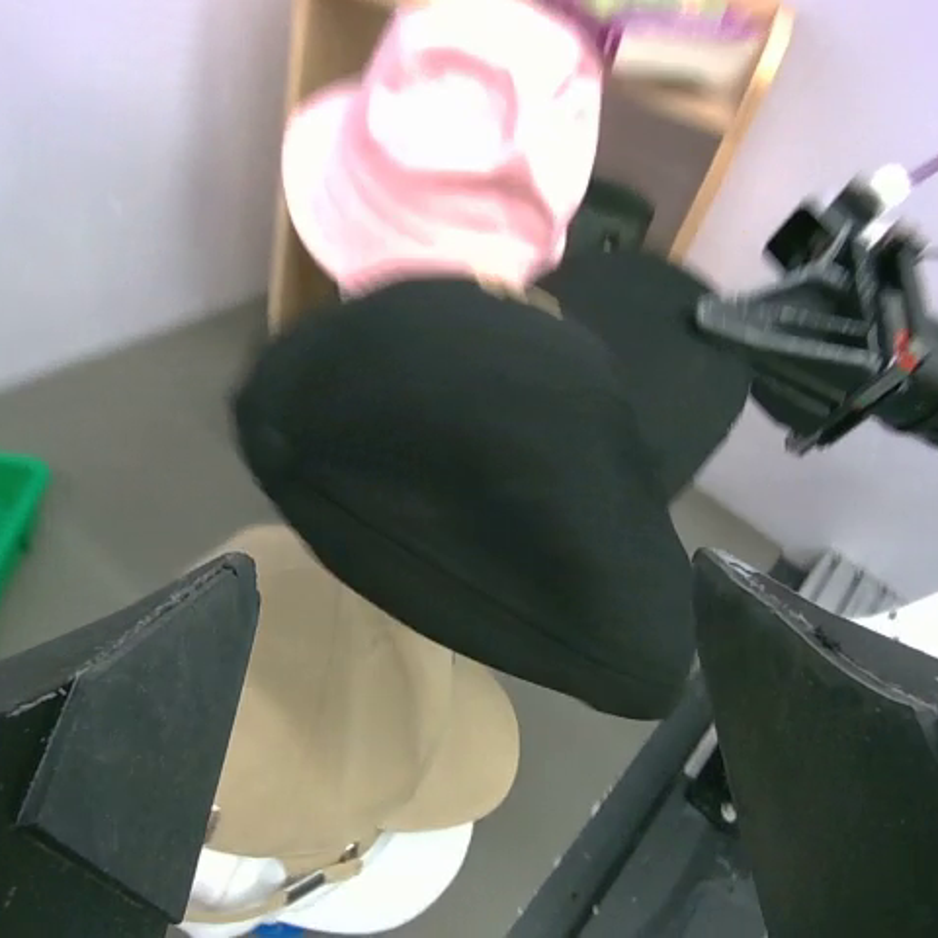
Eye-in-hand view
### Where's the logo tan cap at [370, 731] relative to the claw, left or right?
left

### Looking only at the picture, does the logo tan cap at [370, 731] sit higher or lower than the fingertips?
lower

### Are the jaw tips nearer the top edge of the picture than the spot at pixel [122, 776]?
yes

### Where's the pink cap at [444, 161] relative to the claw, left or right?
left

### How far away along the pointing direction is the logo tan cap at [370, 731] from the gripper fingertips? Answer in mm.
64

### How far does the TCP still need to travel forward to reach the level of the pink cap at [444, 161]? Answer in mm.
338

